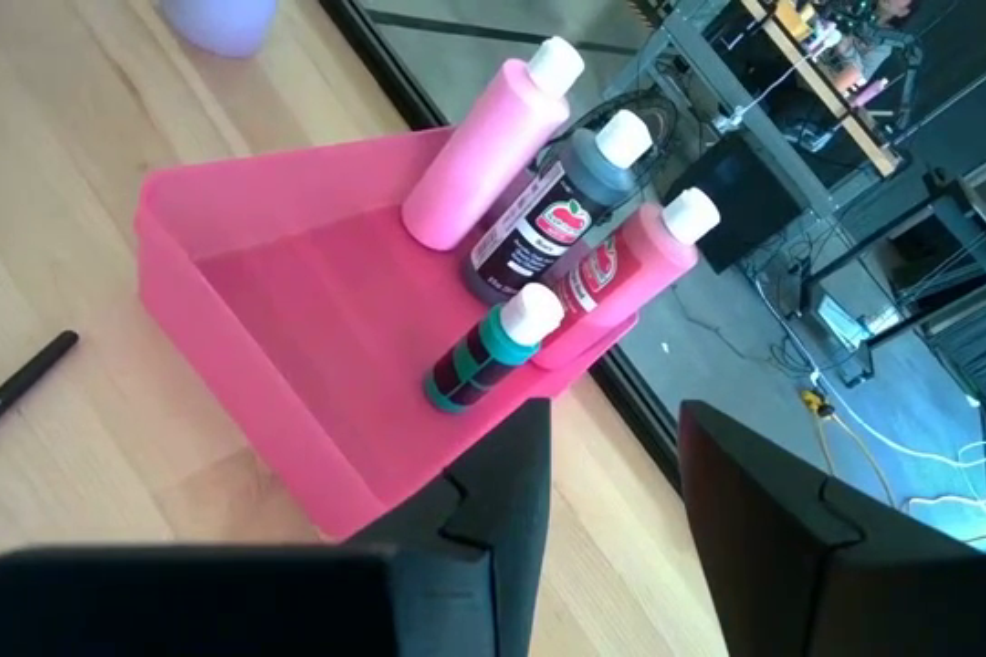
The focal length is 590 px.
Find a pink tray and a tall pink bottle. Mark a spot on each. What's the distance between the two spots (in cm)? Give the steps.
Pink tray: at (309, 309), depth ≈ 33.7 cm
Tall pink bottle: at (521, 110), depth ≈ 34.6 cm
Gap across the image ≈ 16.7 cm
Depth gap = 34.6 - 33.7 = 0.9 cm
Distance = √(gap across the image² + depth gap²) = √(16.7² + 0.9²) = 16.7 cm
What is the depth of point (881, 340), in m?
3.165
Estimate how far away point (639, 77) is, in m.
3.131
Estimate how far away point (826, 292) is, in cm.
315.0
